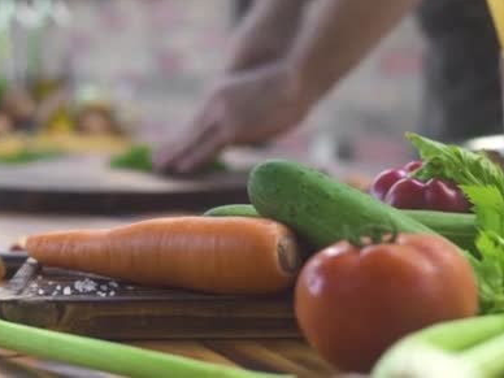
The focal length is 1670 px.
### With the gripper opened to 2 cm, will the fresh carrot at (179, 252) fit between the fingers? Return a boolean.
False

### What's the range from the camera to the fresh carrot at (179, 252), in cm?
The fresh carrot at (179, 252) sits about 101.1 cm away.

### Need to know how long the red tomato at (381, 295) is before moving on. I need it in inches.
I'd guess 3.7 in.

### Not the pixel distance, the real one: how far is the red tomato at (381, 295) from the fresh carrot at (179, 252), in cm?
About 19.1 cm.

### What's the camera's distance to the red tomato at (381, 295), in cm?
85.6 cm or so.

